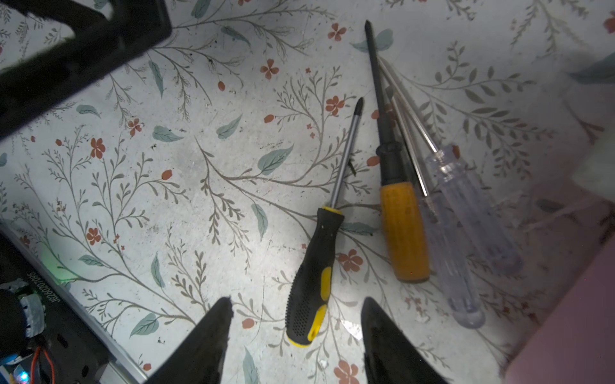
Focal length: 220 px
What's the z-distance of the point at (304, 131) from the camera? 16.0 cm
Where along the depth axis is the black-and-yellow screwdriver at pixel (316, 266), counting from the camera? 13.6 cm
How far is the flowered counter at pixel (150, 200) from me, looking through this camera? 19.0 cm
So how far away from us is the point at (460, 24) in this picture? 13.9 cm
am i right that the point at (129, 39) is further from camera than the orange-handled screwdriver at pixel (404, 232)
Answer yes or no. no
